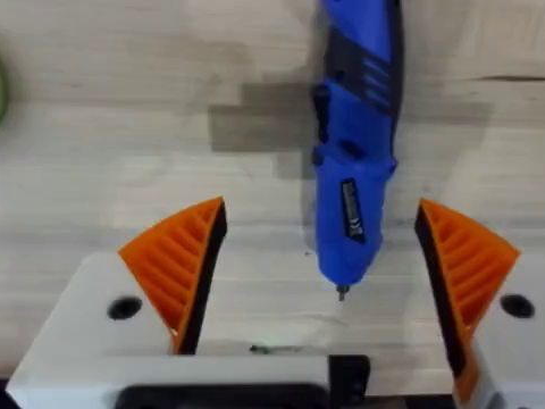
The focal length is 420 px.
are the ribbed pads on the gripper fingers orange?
yes, both are

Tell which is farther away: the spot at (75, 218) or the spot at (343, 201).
the spot at (75, 218)

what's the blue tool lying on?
a light wood-grain surface

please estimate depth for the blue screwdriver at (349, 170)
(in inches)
The camera is 9.7 inches from the blue screwdriver at (349, 170).

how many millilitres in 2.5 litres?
2500 ml

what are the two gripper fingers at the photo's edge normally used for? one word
grasping

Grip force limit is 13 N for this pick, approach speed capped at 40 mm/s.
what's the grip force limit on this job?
13 N

